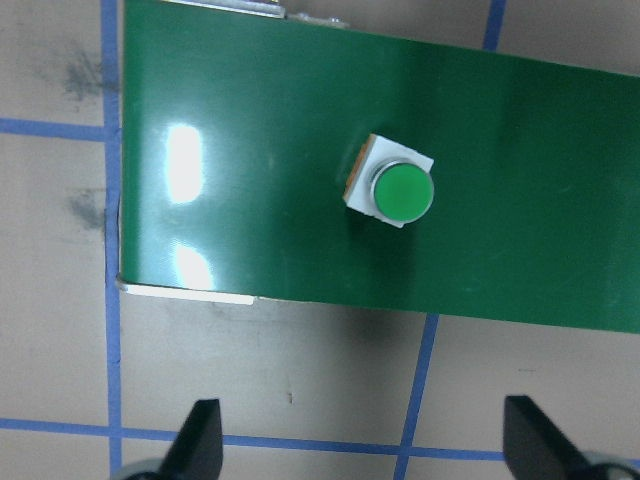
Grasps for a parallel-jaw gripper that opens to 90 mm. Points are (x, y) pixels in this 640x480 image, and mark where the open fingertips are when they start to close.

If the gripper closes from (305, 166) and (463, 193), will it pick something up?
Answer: Yes

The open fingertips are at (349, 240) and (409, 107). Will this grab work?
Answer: Yes

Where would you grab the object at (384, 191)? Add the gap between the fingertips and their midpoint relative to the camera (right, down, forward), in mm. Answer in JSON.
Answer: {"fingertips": [[335, 159], [435, 202]], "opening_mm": 60, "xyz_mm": [32, -30, 247]}

